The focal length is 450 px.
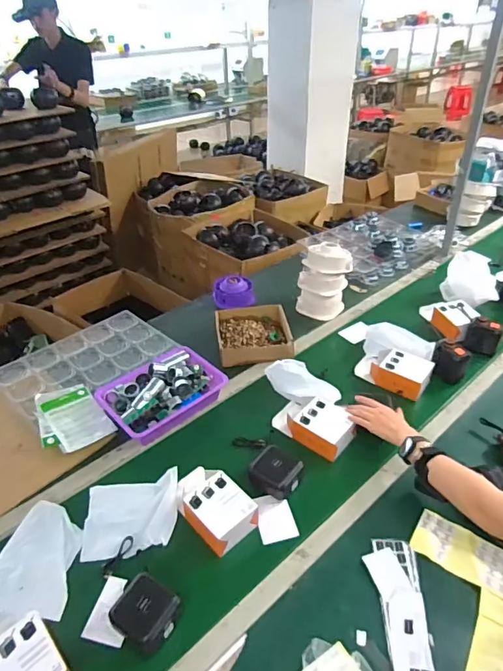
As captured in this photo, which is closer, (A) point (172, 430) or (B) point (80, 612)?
(B) point (80, 612)

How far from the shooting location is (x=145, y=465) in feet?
3.322

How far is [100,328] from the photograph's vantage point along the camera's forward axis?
4.721 feet

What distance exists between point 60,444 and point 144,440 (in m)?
0.193

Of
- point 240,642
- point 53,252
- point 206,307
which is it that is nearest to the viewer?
point 240,642

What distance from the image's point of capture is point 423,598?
77.2 centimetres

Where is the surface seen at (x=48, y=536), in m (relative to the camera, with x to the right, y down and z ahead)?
(-0.372, 0.368, 0.833)

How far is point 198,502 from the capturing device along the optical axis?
879mm

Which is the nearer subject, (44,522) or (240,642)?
(240,642)

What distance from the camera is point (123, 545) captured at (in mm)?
866

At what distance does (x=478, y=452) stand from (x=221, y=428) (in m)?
0.587

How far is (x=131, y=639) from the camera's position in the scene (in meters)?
0.746

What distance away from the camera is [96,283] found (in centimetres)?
219.9

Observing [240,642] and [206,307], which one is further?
[206,307]

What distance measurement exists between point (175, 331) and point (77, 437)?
486 millimetres

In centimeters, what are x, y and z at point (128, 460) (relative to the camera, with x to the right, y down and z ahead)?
(-28.0, 28.4, 103.5)

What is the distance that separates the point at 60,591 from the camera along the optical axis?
30.35 inches

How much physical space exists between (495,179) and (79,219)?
7.358ft

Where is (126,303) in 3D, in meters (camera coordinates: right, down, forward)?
(-0.634, -0.164, 2.311)

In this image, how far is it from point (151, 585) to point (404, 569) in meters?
0.447

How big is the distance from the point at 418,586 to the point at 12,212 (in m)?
2.290

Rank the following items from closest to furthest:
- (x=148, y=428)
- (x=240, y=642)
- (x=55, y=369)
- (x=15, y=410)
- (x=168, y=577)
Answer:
(x=240, y=642)
(x=168, y=577)
(x=148, y=428)
(x=15, y=410)
(x=55, y=369)

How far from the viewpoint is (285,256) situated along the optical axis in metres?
1.982
